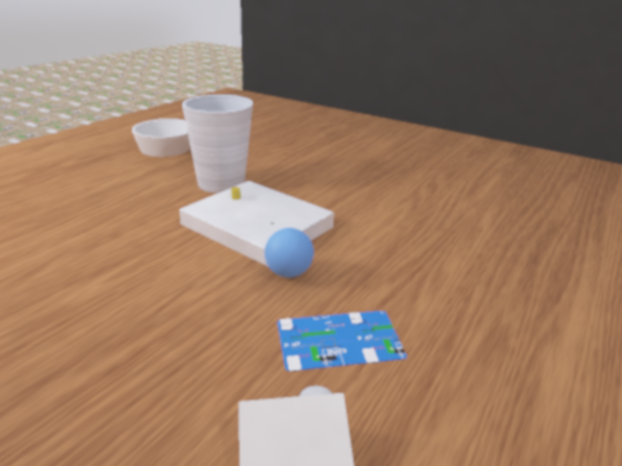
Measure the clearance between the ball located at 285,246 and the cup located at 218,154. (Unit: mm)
About 160 mm.

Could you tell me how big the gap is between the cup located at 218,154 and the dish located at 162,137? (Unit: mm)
About 81 mm.

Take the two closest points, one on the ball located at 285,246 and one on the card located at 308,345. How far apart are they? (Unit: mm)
About 45 mm.

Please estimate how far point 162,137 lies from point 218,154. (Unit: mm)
About 147 mm.

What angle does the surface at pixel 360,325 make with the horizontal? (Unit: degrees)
About 0 deg.

